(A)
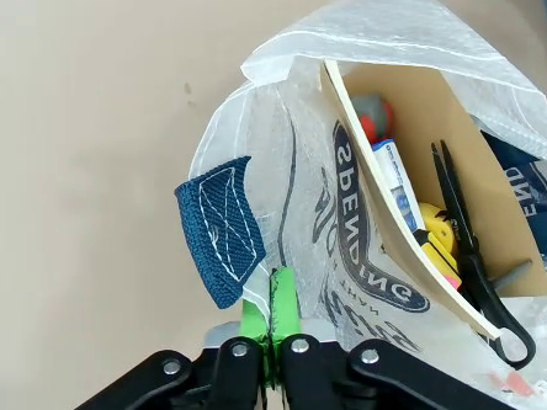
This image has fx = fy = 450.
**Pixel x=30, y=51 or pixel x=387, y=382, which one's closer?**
pixel x=387, y=382

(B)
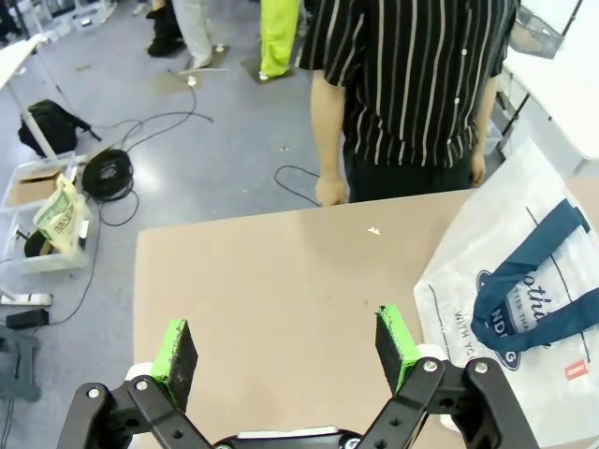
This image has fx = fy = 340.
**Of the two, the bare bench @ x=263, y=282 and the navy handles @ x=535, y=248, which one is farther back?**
the bare bench

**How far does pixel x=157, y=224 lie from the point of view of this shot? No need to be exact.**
~166 centimetres

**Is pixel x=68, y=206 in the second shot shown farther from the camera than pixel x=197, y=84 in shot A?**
yes

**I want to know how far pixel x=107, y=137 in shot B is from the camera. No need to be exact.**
~202 centimetres

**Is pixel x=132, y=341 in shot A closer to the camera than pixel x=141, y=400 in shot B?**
no

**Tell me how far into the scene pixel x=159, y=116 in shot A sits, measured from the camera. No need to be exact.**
~37 centimetres

